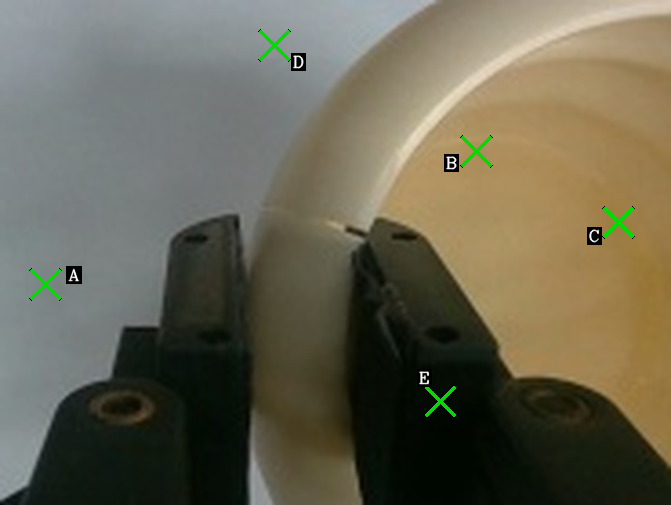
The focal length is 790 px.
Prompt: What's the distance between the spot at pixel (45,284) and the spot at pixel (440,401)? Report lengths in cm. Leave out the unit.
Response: 15.0

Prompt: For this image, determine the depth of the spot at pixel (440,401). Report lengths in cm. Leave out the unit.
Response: 7.7

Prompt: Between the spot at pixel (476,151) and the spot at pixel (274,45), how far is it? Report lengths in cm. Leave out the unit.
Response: 8.5

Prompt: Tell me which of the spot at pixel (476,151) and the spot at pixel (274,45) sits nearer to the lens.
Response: spot at pixel (476,151)

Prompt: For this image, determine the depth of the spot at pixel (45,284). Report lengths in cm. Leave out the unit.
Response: 19.9

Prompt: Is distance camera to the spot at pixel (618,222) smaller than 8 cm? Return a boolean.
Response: false

